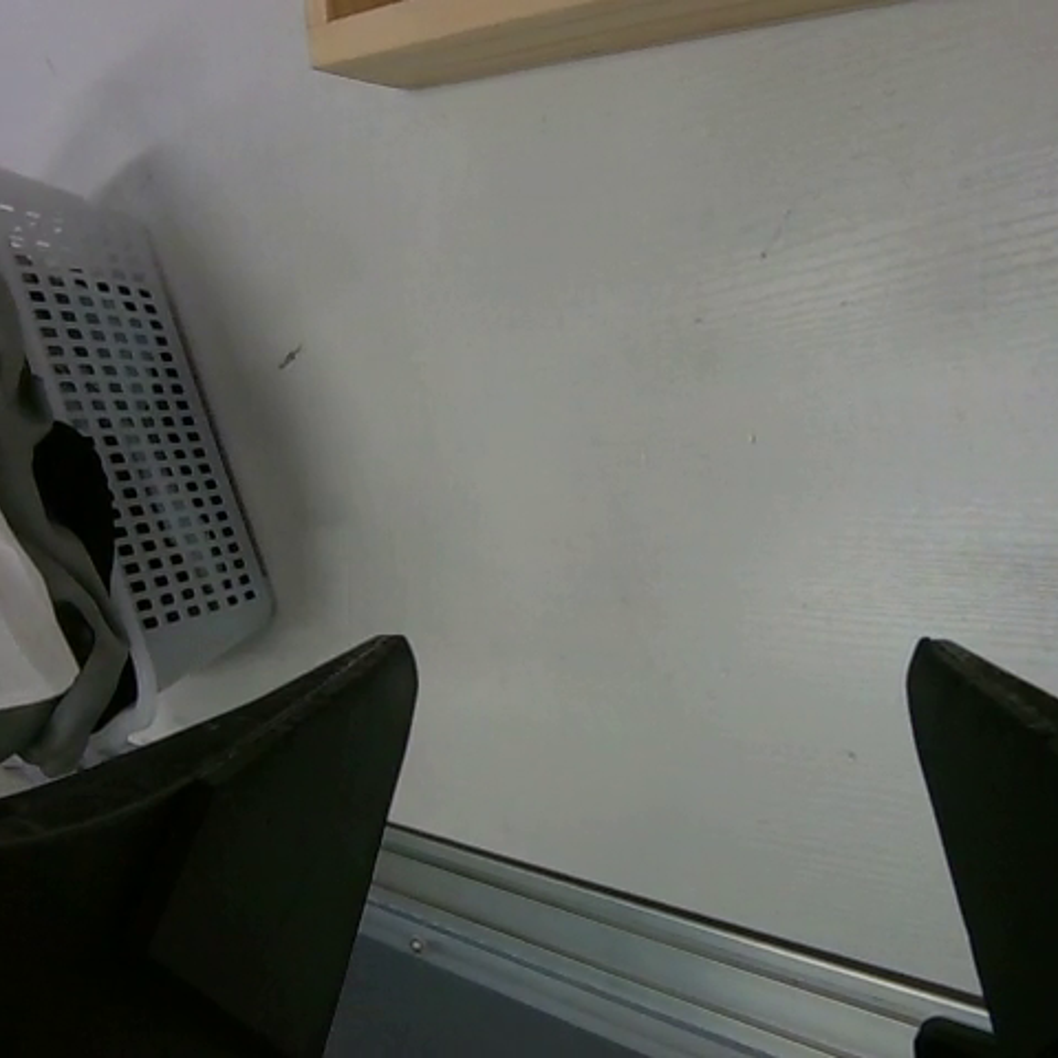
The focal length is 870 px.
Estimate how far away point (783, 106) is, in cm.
30.6
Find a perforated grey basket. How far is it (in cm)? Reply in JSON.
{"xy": [148, 439], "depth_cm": 50.3}
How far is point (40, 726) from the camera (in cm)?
46.7
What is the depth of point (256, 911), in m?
0.09
